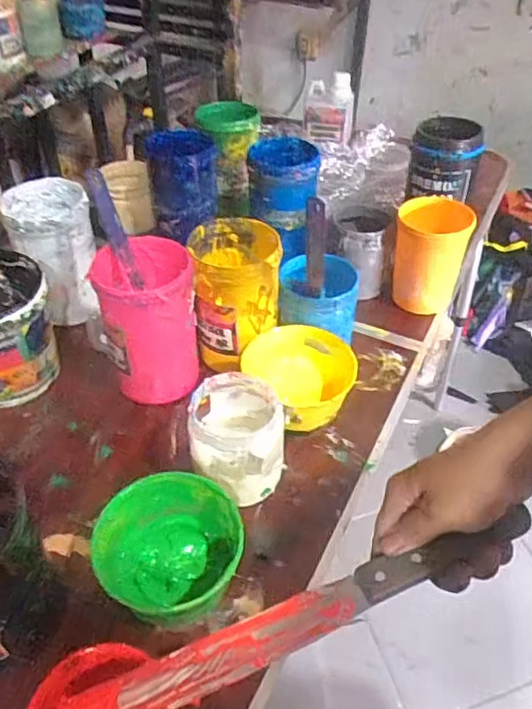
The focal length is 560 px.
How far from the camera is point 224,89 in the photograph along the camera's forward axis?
1.456 metres

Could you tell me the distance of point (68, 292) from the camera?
2.160ft

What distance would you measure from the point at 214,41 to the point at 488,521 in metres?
1.282

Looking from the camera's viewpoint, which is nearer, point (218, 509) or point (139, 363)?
point (218, 509)

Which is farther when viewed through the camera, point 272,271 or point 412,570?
point 272,271

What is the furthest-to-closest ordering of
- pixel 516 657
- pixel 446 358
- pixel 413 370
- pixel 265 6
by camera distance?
pixel 265 6 > pixel 446 358 > pixel 516 657 > pixel 413 370

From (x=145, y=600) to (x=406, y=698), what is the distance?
0.800 m

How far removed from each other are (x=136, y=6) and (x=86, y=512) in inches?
48.85

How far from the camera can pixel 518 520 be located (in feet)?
1.164

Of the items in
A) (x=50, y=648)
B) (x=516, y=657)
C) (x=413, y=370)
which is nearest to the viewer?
(x=50, y=648)

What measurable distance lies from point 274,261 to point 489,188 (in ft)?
1.922

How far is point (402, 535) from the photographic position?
1.173ft

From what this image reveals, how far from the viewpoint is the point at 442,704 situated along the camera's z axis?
3.319ft

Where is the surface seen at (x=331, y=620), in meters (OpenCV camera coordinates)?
(0.041, 0.168, 0.350)

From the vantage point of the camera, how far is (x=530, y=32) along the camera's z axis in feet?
5.773

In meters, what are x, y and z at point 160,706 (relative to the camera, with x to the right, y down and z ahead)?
(-0.063, 0.212, 0.334)

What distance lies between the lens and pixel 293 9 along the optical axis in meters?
1.799

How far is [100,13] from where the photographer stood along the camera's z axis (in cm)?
114.8

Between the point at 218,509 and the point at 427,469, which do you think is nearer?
the point at 427,469

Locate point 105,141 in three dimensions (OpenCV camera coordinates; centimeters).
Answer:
(-44.0, -58.3, 151.8)

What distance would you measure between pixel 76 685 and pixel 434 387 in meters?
1.293

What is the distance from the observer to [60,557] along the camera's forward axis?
1.567 ft

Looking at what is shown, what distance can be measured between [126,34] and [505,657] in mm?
1630
